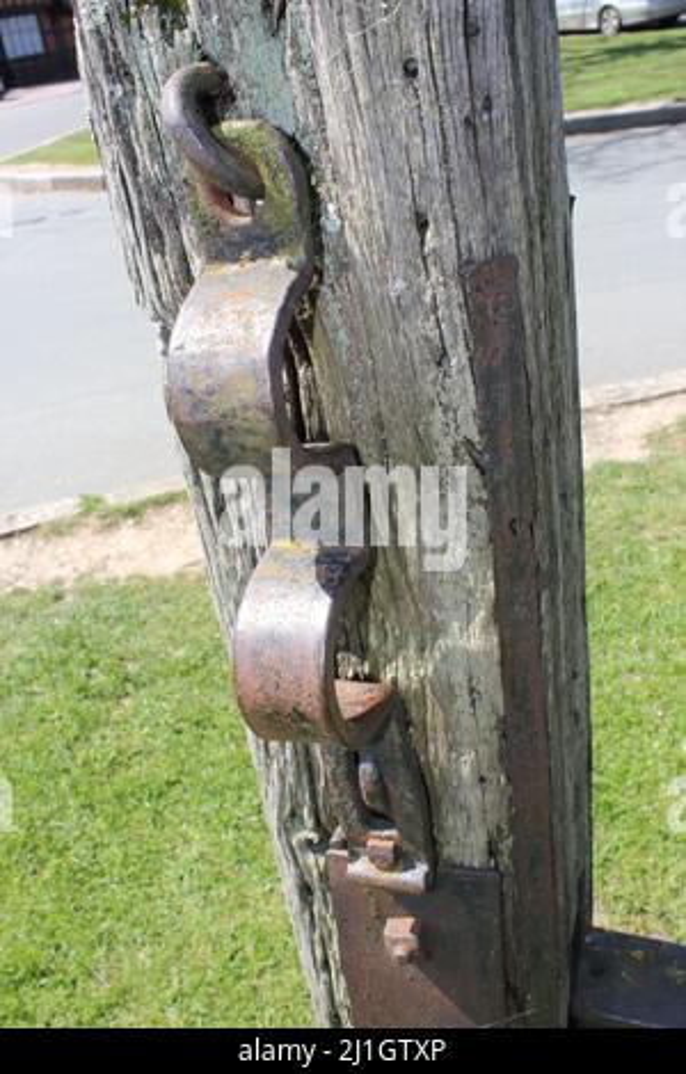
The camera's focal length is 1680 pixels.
From the viewpoint, the spot at (x=419, y=743) is farther than the spot at (x=282, y=174) by approximately 16.0 cm.
From the viewpoint, the spot at (x=433, y=675) is farther than the metal loop at pixel (x=200, y=133) by approximately 15.1 cm.
The straight-line distance between the metal loop at pixel (x=200, y=133) and the spot at (x=282, y=174) is 4.0 cm.
A straight line from the spot at (x=433, y=675) to the spot at (x=419, y=743) would be 4.6 cm long.
The spot at (x=254, y=693) is at a depth of 75.4 cm.
